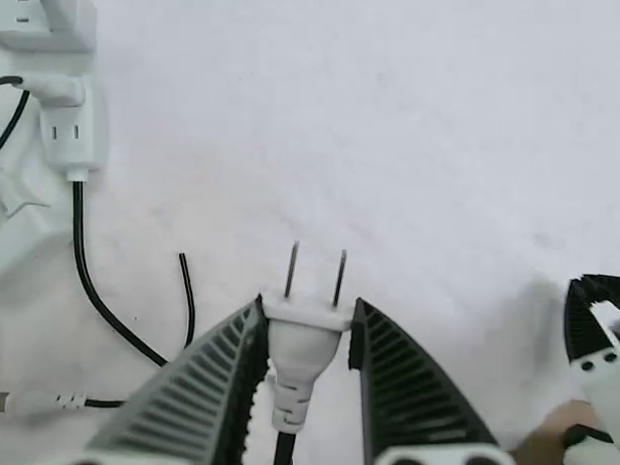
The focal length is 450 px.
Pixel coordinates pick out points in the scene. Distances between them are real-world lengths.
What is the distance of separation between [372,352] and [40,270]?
240mm

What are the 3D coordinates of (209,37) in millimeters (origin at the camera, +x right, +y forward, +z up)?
(-61, 280, 119)

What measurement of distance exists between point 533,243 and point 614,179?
0.207ft

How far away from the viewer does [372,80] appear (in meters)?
0.278

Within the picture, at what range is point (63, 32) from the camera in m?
0.256

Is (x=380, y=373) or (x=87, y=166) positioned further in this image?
(x=87, y=166)

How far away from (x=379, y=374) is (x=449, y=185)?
20.0 centimetres

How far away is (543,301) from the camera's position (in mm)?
274

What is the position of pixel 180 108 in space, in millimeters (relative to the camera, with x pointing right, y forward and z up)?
(-79, 278, 76)

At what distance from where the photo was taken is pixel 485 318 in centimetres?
27.3

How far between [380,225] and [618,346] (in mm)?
131

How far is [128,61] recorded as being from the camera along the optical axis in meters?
0.279

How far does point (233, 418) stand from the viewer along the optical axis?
86 millimetres

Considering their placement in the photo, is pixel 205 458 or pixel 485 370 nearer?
pixel 205 458

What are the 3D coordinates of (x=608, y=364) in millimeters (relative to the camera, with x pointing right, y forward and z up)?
(137, 208, -61)

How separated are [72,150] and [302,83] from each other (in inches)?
5.47

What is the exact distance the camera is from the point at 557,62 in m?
0.279

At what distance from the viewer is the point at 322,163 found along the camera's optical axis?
0.276 metres

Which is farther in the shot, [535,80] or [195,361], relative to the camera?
[535,80]

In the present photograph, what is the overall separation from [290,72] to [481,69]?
0.117 meters

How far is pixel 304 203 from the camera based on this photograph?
0.275 meters

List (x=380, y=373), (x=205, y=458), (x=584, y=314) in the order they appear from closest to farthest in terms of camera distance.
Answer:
(x=205, y=458) → (x=380, y=373) → (x=584, y=314)

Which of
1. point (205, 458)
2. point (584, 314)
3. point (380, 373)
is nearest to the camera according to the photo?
point (205, 458)
